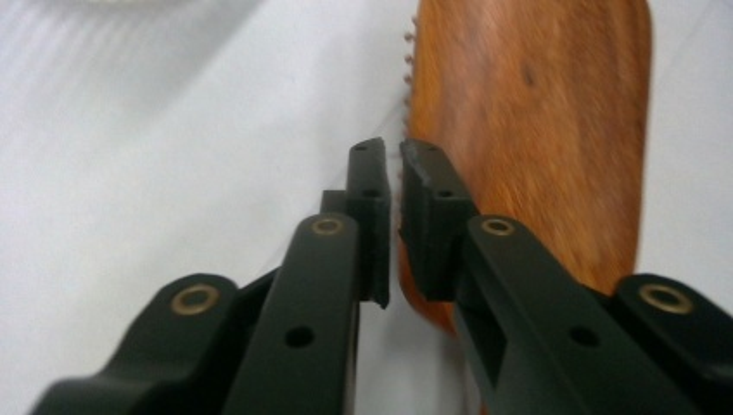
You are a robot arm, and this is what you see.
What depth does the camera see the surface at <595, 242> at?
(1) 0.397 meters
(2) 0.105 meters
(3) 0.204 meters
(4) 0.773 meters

(2) 0.105 meters

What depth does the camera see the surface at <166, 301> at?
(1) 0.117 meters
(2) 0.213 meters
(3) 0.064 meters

(3) 0.064 meters

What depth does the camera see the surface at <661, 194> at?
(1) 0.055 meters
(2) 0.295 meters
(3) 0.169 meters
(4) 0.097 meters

(3) 0.169 meters

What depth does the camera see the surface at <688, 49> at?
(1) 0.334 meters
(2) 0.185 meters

(2) 0.185 meters

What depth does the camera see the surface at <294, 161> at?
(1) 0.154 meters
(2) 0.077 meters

(1) 0.154 meters

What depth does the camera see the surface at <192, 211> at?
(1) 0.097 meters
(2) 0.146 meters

(2) 0.146 meters

